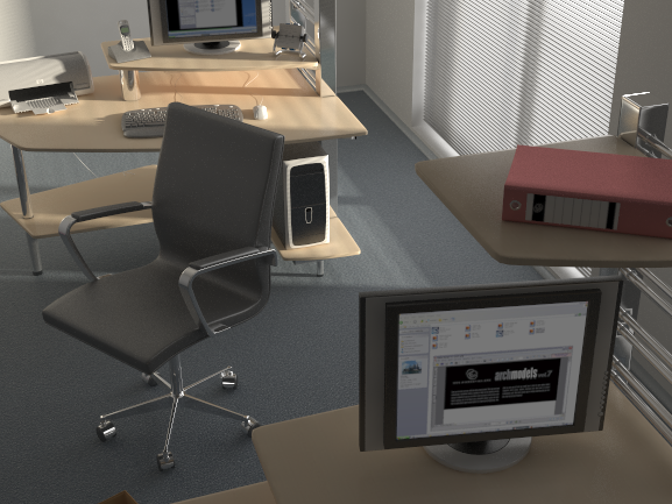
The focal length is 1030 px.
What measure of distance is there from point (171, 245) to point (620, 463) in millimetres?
1960

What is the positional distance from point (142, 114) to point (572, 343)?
260 centimetres

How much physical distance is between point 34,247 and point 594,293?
3.11 metres

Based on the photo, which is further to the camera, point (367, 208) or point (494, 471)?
point (367, 208)

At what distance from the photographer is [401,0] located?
5720mm

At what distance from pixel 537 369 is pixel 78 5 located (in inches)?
176

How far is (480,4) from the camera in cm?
491

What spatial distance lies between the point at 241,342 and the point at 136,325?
0.91 meters

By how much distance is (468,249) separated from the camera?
475 cm

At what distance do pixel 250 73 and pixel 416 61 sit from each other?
52.4 inches

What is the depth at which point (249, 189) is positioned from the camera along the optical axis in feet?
11.0

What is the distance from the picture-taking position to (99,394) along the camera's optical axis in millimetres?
3858

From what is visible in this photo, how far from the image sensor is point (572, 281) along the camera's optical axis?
6.54 feet

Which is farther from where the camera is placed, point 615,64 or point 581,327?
point 615,64

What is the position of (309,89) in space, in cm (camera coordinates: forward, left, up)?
(452, 12, 72)

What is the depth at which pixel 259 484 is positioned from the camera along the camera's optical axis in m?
2.36

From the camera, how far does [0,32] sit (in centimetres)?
575

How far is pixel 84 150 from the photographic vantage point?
398 centimetres

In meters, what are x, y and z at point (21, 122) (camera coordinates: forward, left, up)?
(4.21, 1.25, 0.52)

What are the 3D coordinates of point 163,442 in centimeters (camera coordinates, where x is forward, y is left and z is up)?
(361, 59, -65)

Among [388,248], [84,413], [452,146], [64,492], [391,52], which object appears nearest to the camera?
[64,492]

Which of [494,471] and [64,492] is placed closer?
[494,471]

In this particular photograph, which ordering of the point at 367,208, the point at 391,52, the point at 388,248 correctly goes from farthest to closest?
the point at 391,52, the point at 367,208, the point at 388,248
